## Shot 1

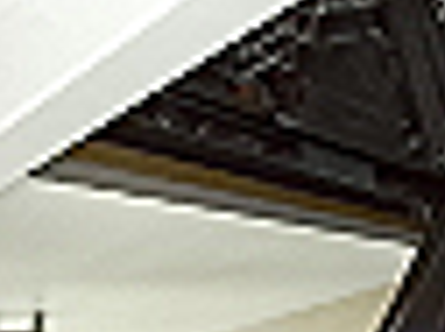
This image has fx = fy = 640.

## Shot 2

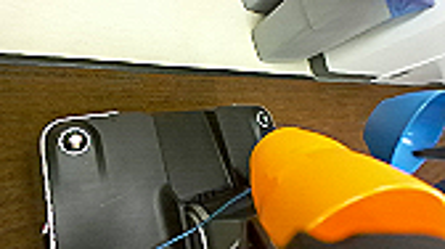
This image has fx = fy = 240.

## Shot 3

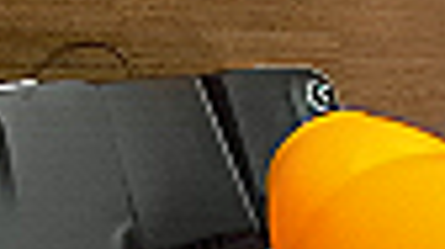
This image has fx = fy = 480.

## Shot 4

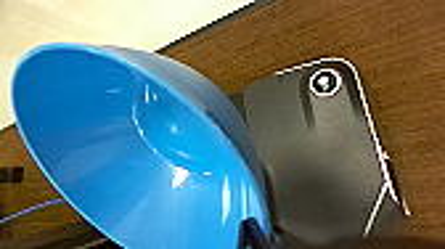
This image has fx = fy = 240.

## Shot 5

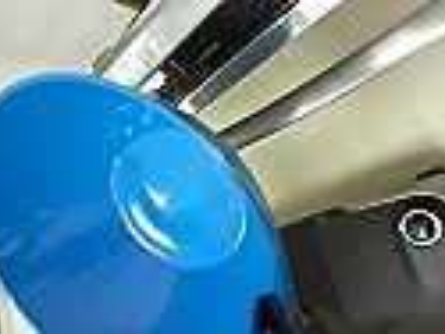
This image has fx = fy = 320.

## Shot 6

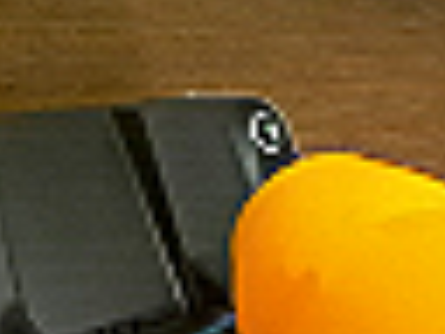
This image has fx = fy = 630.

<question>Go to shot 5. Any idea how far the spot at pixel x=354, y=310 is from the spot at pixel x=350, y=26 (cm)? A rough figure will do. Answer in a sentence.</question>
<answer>They're about 68 cm apart.</answer>
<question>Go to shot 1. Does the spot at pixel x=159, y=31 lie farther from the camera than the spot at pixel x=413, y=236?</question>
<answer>No.</answer>
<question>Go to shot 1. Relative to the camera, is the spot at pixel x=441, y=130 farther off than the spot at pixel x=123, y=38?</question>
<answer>Yes.</answer>
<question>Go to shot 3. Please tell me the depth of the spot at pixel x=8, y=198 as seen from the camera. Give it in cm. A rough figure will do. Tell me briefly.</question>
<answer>50 cm from the camera.</answer>
